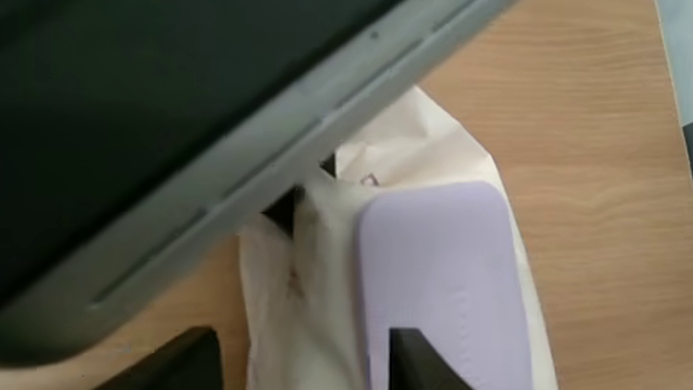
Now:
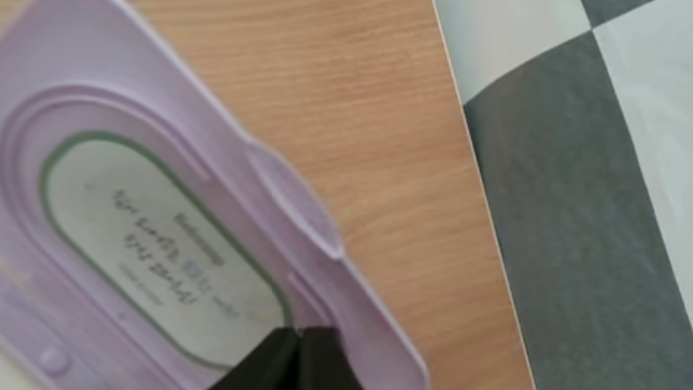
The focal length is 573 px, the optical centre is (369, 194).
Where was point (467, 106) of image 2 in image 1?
[686, 129]
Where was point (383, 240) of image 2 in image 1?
[624, 221]
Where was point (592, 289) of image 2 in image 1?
out of view
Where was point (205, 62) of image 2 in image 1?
[513, 72]
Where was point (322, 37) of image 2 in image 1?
[588, 63]
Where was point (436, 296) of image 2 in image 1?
[659, 271]
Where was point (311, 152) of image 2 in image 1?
[578, 147]
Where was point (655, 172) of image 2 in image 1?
out of view
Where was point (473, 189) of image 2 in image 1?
[689, 194]
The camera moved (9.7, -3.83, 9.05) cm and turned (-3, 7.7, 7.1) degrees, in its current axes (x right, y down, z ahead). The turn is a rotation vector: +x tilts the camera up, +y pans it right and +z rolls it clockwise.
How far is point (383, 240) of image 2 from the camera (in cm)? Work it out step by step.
Match in image 1: (624, 221)
Lens distortion: small
With the camera's turn undone = (624, 221) rotated by (3, -7.7, -7.1) degrees = (536, 165)
Shift in x = 536 - 383 = 153 px
Pixels from centre = 536 - 369 = 167 px
Depth = (focal length * move right - pixels from centre * move ahead) / shift = (573 * 9.7 - 167 * 9.05) / 153 = (5558.1 - 1511.35) / 153 = 4046.75 / 153 = 26.4 cm
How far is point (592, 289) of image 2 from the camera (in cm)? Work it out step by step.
Match in image 1: out of view, so can't triangulate
Depth by eye ≈ 25.3 cm
